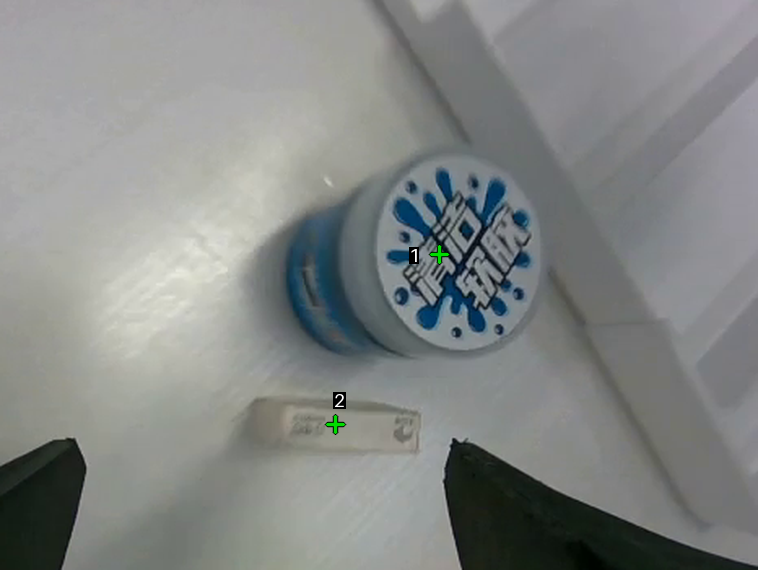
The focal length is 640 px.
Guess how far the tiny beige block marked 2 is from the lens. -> It's 22.1cm away.
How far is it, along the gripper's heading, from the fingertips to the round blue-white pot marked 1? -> 6.4cm in the pointing direction.
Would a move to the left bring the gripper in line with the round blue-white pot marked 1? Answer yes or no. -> no
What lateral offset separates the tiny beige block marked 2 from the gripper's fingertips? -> Close to 2.4cm right.
